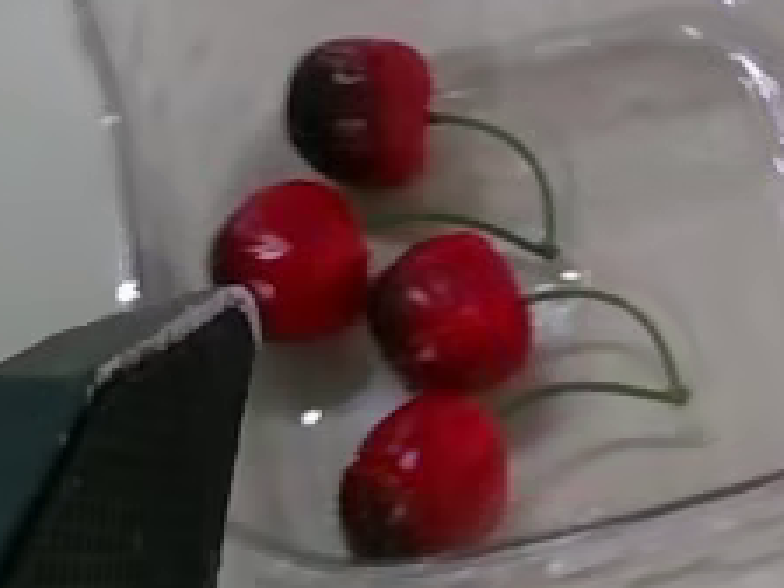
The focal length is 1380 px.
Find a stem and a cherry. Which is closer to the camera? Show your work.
Stem: pixel (439, 117), depth ~ 29.5 cm
Cherry: pixel (292, 246), depth ~ 26.1 cm
Depths: 26.1 < 29.5
Closer: cherry
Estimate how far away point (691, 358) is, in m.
0.275
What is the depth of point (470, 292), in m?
0.258
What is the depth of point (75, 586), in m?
0.067
